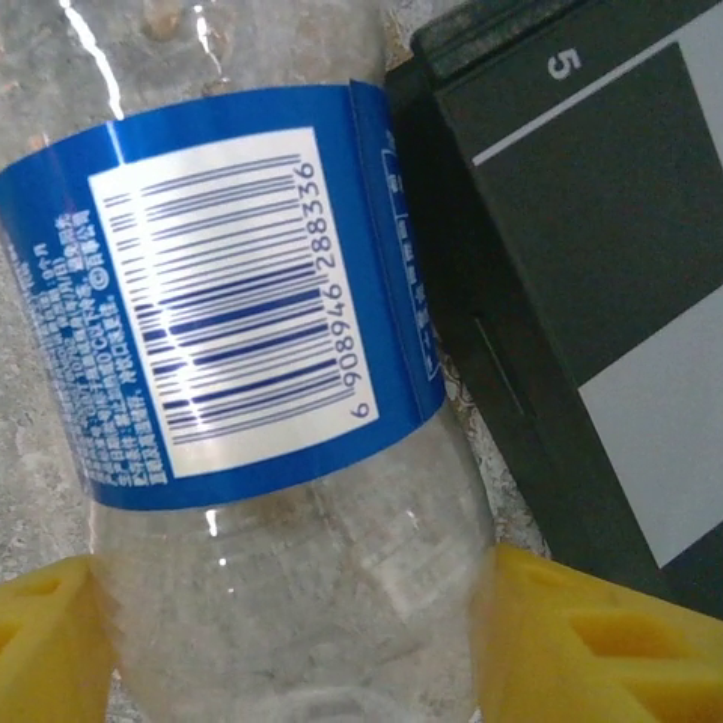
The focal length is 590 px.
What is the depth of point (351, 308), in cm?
6.6
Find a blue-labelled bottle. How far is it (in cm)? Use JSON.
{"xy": [183, 161], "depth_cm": 5.9}
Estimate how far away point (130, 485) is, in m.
0.068
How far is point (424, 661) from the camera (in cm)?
7.5
